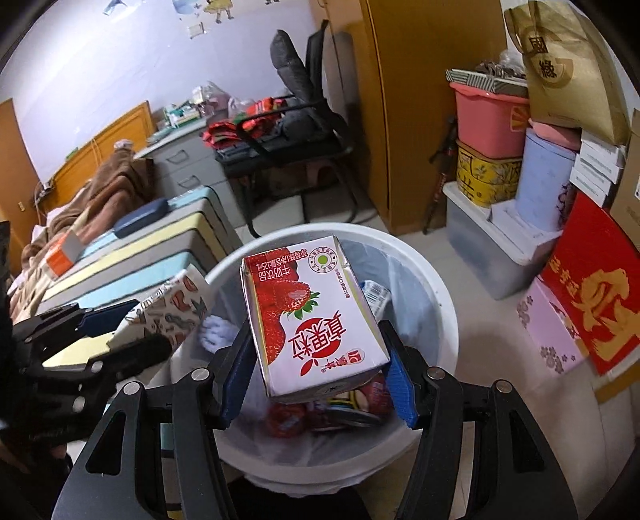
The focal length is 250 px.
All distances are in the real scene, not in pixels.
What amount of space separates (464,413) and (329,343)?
60 mm

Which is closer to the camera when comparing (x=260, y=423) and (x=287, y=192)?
(x=260, y=423)

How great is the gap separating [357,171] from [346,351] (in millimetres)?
1043

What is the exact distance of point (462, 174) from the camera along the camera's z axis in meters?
0.67

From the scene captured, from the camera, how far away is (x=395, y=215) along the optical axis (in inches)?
34.27

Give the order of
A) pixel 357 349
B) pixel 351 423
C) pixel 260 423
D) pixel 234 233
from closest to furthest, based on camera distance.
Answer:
pixel 357 349
pixel 351 423
pixel 260 423
pixel 234 233

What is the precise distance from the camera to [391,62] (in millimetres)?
479

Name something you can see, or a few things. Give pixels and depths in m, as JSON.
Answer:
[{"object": "strawberry milk carton", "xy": [316, 320], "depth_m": 0.100}, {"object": "white trash bin", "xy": [448, 312], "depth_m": 0.157}]

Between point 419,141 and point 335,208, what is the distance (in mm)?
557

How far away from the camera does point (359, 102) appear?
0.71 m

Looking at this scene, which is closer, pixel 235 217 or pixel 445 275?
pixel 445 275

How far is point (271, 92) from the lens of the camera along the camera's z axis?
1.13m

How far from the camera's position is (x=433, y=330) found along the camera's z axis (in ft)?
0.56

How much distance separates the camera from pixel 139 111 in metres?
0.94

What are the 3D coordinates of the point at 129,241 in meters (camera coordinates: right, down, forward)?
(-0.357, -0.045, 0.377)

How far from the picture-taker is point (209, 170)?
0.96 metres

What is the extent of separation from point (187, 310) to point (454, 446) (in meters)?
0.14

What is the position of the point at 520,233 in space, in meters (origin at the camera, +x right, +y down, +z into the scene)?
(0.548, -0.083, 0.479)
